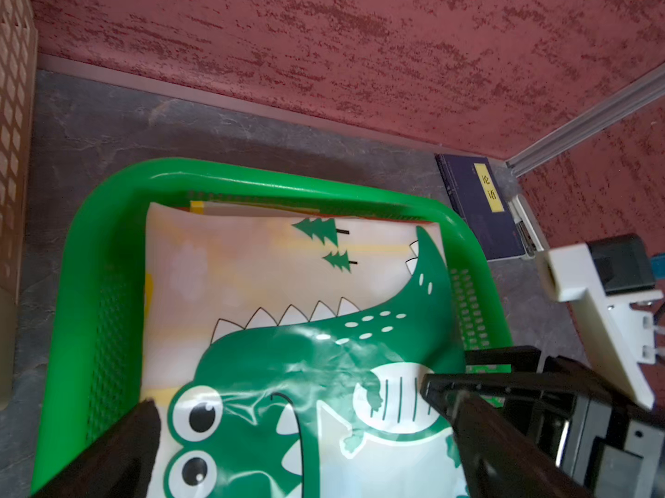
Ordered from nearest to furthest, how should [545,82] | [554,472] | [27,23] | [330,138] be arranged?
[554,472] → [27,23] → [330,138] → [545,82]

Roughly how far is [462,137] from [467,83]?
14.7 cm

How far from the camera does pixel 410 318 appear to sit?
235 millimetres

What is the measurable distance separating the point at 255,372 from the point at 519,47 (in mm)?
509

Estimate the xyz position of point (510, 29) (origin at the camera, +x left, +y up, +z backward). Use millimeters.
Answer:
(-223, 261, -404)

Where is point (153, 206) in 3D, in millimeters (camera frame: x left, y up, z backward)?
(114, 26, -188)

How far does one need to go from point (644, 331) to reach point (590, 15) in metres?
0.413

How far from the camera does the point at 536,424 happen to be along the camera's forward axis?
191 millimetres

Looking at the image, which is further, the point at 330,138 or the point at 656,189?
the point at 656,189

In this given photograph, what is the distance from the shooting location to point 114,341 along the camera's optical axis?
0.180 meters

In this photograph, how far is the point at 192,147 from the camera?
33.0cm

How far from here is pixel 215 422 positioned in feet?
0.543

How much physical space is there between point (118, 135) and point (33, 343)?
7.42 inches

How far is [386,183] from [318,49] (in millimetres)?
194

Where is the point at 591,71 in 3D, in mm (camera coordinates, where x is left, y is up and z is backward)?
(-405, 264, -516)

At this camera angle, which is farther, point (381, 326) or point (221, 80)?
point (221, 80)

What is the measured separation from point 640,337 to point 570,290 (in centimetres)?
4.3

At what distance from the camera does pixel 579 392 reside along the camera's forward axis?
0.583 feet

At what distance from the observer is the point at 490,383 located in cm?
20.2

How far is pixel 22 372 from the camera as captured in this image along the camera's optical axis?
20.4 centimetres

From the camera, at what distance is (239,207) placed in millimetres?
231

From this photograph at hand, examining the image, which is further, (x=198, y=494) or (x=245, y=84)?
(x=245, y=84)

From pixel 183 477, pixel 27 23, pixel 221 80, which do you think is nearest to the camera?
pixel 183 477
